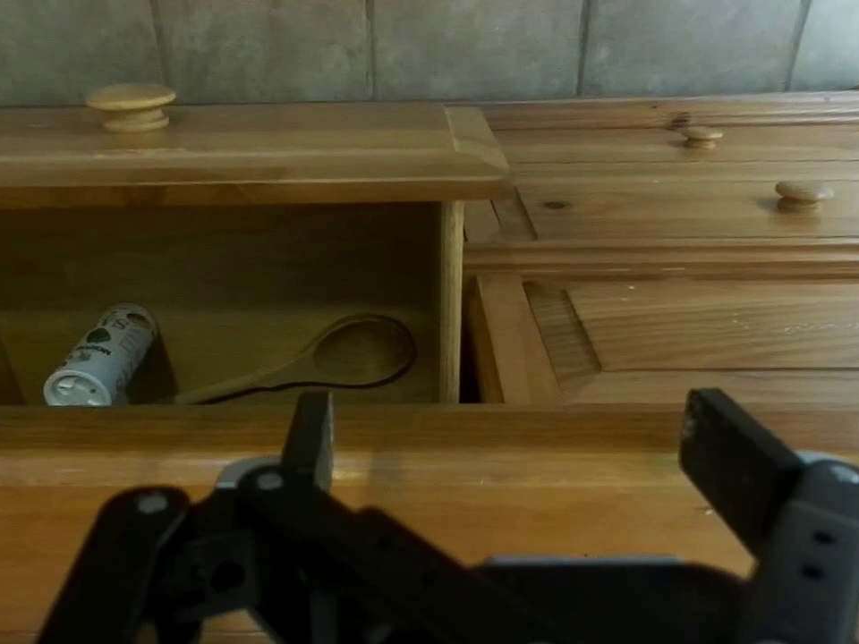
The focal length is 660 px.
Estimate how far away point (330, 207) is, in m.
0.431
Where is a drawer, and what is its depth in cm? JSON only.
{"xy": [576, 341], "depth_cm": 40.1}
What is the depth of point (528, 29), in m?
0.952
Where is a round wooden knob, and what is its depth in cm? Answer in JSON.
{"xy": [131, 101], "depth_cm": 33.5}
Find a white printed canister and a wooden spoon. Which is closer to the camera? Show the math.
White printed canister: pixel (87, 381), depth ≈ 40.5 cm
Wooden spoon: pixel (358, 354), depth ≈ 48.7 cm
Depths: 40.5 < 48.7
Answer: white printed canister
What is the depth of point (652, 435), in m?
0.242
